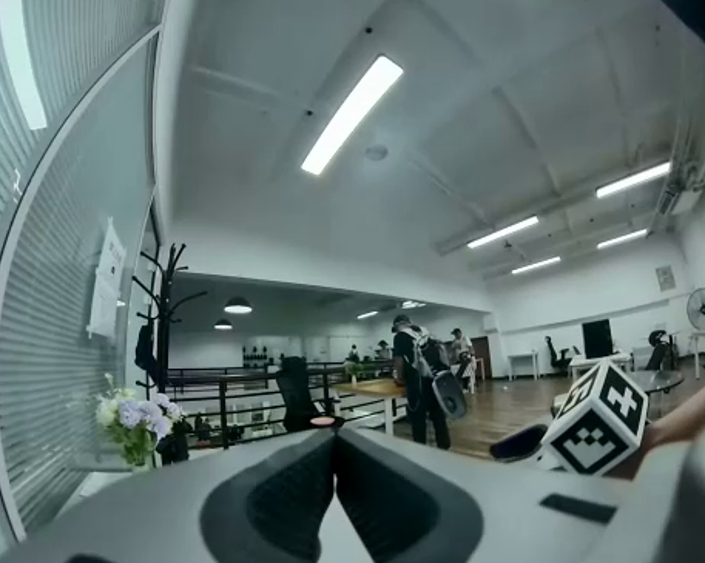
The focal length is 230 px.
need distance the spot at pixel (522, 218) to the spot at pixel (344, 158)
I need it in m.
approx 3.59 m
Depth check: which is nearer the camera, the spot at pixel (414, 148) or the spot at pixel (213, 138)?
I'd say the spot at pixel (213, 138).
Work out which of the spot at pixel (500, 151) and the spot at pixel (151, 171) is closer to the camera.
That would be the spot at pixel (151, 171).
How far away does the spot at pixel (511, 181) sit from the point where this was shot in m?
It's about 3.42 m away.
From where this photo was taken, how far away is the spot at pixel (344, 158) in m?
The depth is 2.89 m.
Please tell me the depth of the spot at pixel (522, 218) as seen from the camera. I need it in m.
The spot at pixel (522, 218) sits about 4.08 m away.
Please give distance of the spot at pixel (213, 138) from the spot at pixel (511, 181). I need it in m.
4.27 m
